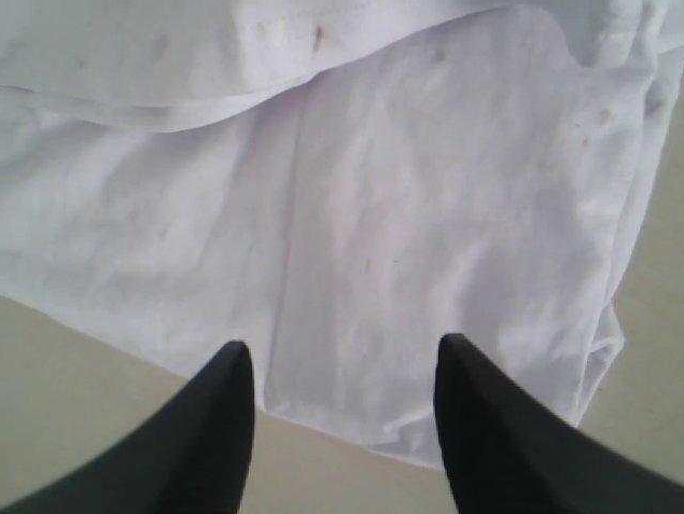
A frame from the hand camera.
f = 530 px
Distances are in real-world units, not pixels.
The vector from the point at (182,70) to the point at (390,412) has a length of 0.143 metres.
Between the point at (131,412) and the point at (390,412), the one lying at greater depth is the point at (131,412).
Between the point at (503,487) and the point at (30,289), the one that comes first in depth is the point at (503,487).
The point at (283,335) has a depth from the camera of 0.213 metres.
The point at (182,70) appears at a camera distance of 0.180 metres.
The real-world distance between the point at (283,335) and the point at (30,289) is approximately 0.122 metres.
The depth of the point at (513,478) is 0.075 metres.
